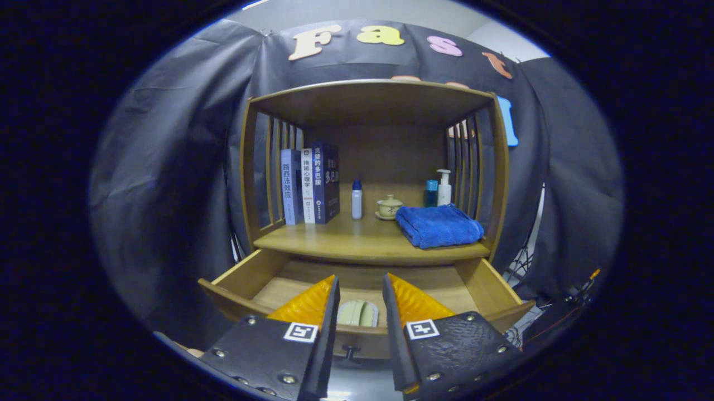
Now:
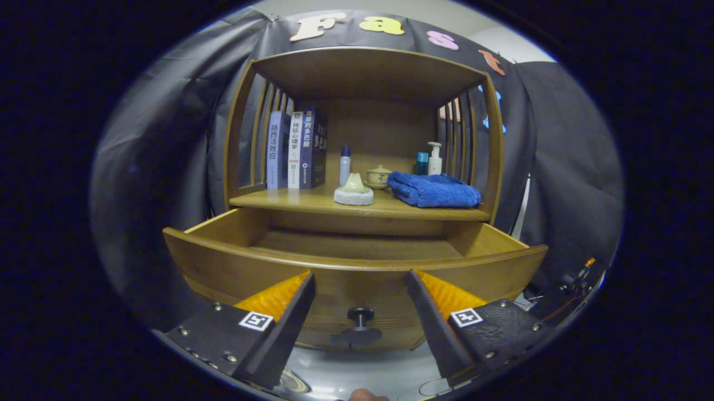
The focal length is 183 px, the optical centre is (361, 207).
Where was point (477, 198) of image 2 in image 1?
[480, 233]
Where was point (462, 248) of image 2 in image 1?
[464, 277]
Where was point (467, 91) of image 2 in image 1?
[474, 113]
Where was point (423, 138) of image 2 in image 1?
[434, 160]
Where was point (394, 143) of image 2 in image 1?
[404, 170]
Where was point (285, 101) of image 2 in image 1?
[293, 133]
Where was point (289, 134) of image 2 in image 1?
[301, 171]
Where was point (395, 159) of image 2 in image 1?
[405, 187]
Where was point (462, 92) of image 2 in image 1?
[469, 114]
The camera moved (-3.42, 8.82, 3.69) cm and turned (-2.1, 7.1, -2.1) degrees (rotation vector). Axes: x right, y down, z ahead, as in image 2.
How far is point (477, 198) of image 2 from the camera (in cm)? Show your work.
Same point in image 1: (480, 233)
Lens distortion: too large to triangulate
Estimated depth ~ 34.3 cm
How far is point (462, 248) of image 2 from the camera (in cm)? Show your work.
Same point in image 1: (464, 277)
Lens distortion: too large to triangulate
Estimated depth ~ 37.8 cm
